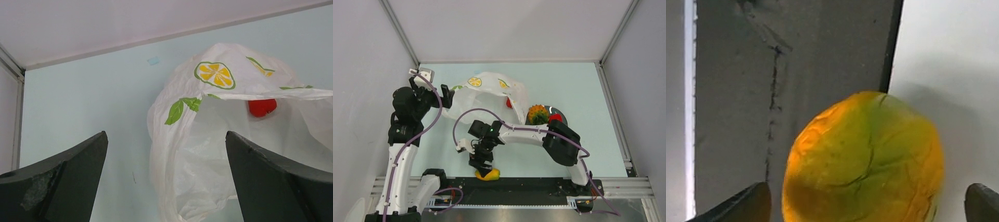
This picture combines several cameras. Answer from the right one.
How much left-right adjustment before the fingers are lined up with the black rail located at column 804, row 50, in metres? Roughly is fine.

left 0.03

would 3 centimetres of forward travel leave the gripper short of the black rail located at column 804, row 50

yes

